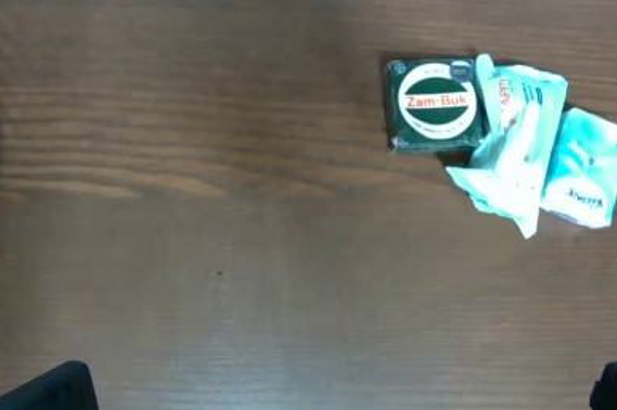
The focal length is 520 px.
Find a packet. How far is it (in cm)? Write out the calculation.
Pixel: (595, 140)
Edge pixels: (573, 221), (600, 118)
Size in the image = √((600 − 573)² + (221 − 118)²) = 106 px
Real size ≈ 7.8 cm
Distance = focal length × real size ÷ size in the image = 520 × 7.8 ÷ 106 = 38.3 cm
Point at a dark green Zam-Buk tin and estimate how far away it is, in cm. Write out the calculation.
Pixel: (436, 116)
Edge pixels: (386, 107), (479, 104)
Size in the image = √((479 − 386)² + (107 − 104)²) = 93 px
Real size ≈ 6.5 cm
Distance = focal length × real size ÷ size in the image = 520 × 6.5 ÷ 93 = 36.3 cm
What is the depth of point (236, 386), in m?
0.343
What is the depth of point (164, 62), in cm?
37.4
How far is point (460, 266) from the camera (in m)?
0.371
